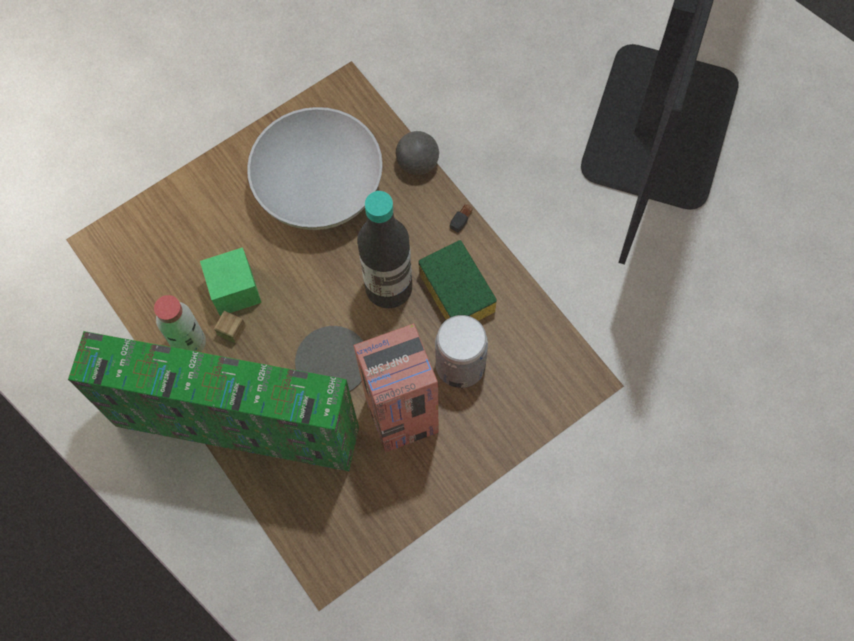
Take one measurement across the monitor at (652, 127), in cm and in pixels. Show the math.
True size ≈ 16.8 cm
Opposite edges: (597, 112), (721, 147)
Size in pixels = √((721 − 597)² + (147 − 112)²) = 129 px
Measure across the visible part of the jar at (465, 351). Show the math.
True size ≈ 5.9 cm
Opposite edges: (435, 351), (487, 351)
Size in pixels = 487 − 435 = 52 px
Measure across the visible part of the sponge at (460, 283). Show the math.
True size ≈ 6.6 cm
Opposite edges: (434, 299), (480, 272)
Size in pixels = √((480 − 434)² + (299 − 272)²) = 53 px
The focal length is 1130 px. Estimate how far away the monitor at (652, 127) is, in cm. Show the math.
Distance from the camera = focal length × true size / size in pixels = 1130 × 16.8 / 129 = 147.2 cm
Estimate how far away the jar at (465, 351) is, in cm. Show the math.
Distance from the camera = focal length × true size / size in pixels = 1130 × 5.9 / 52 = 128.2 cm
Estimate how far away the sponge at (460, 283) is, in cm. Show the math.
Distance from the camera = focal length × true size / size in pixels = 1130 × 6.6 / 53 = 140.7 cm
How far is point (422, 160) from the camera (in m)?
1.435
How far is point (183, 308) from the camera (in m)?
1.313
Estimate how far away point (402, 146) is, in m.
1.439
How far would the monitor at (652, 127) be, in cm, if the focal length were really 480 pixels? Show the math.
Distance from the camera = focal length × true size / size in pixels = 480 × 16.8 / 129 = 62.5 cm
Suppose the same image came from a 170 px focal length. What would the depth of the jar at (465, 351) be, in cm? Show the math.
Distance from the camera = focal length × true size / size in pixels = 170 × 5.9 / 52 = 19.3 cm
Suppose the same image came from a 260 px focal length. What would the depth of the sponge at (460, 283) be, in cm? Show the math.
Distance from the camera = focal length × true size / size in pixels = 260 × 6.6 / 53 = 32.4 cm
